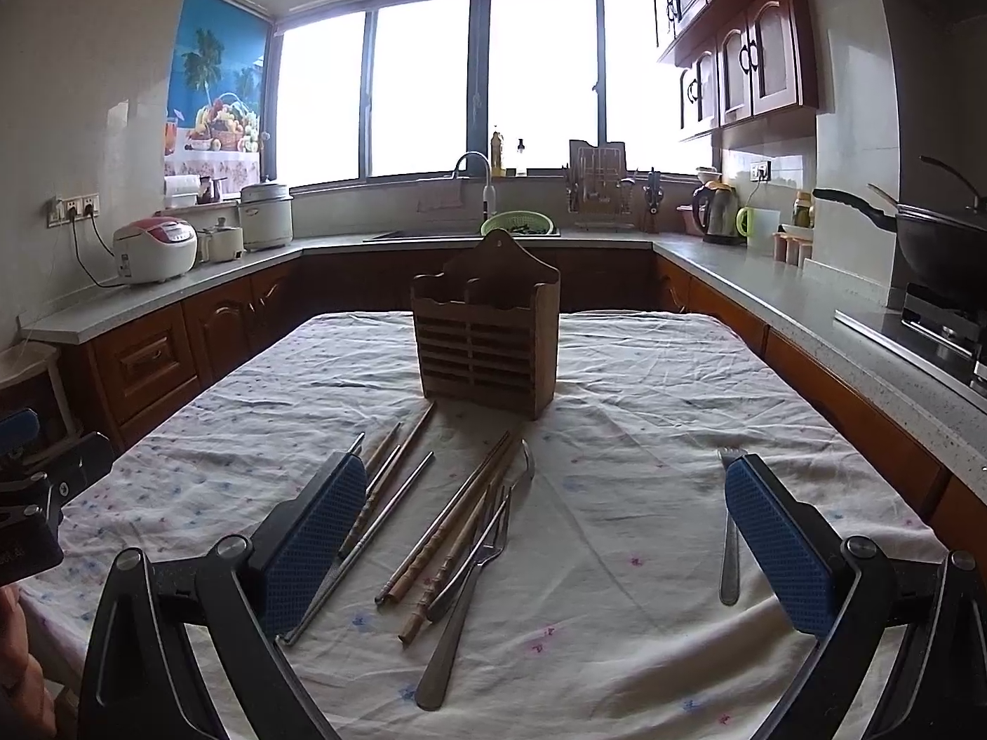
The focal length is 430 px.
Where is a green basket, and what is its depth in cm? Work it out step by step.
Location: (520, 223)
Endpoints: (483, 223), (552, 222)
Size in the image = √((552 - 483)² + (223 - 222)²) = 69 px
Actual size ≈ 30.2 cm
Distance from the camera = focal length · actual size / size in the image = 430 · 30.2 / 69 = 188.2 cm
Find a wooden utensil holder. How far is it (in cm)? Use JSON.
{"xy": [485, 318], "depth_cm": 42.5}
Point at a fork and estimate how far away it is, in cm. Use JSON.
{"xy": [434, 682], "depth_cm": 16.1}
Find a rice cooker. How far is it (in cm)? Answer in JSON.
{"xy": [266, 204], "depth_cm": 156.0}
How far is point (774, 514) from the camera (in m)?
0.077
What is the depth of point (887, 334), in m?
0.495
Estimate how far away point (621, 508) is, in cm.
30.5
